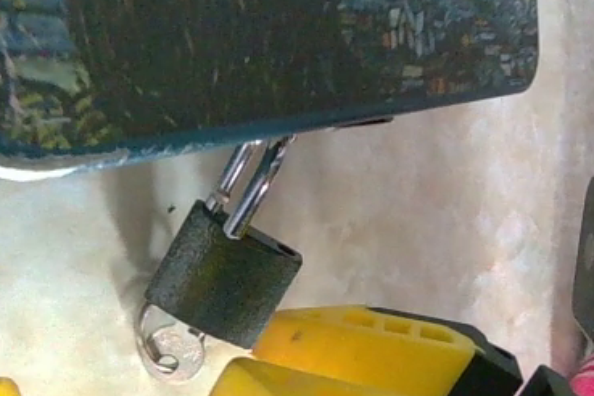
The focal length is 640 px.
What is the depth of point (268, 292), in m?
0.161
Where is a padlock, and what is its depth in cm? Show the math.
Pixel: (226, 274)
Opposite edges: (178, 231), (286, 292)
Size in the image = √((286 - 178)² + (292 - 231)²) = 124 px
Real size ≈ 3.1 cm
Distance from the camera = focal length × real size / size in the image = 640 × 3.1 / 124 = 16.0 cm
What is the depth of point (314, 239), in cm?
22.7
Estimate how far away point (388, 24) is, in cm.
12.4
